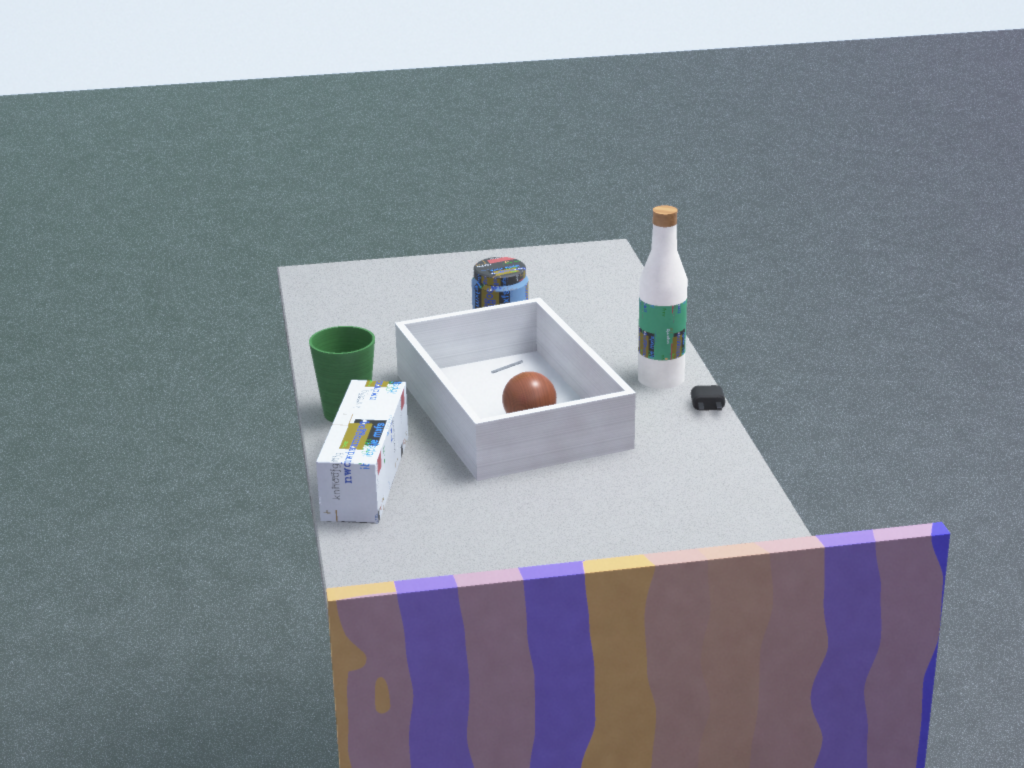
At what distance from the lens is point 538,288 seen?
256.2cm

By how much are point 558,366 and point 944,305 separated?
2609 mm

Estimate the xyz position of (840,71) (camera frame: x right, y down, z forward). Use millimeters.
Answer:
(1207, -1148, 6554)

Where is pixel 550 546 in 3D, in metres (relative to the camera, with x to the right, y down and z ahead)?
(0.042, 0.176, 1.935)

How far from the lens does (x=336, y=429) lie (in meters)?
2.022

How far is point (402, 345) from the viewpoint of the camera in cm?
226.9

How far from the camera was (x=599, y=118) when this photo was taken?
20.040 feet

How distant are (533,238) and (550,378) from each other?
2872 millimetres

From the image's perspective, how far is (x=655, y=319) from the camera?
7.313ft

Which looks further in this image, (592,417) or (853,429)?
(853,429)

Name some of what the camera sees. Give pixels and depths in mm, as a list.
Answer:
- ball (528, 392): 2139 mm
- bottle (662, 307): 2219 mm

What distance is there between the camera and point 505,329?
2.337m

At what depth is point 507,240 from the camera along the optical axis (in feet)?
16.817

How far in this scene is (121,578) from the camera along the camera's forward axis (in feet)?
11.658

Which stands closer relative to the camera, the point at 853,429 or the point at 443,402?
the point at 443,402

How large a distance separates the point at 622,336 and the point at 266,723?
1.131 m

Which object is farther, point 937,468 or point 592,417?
point 937,468

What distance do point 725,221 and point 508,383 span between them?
317.2cm
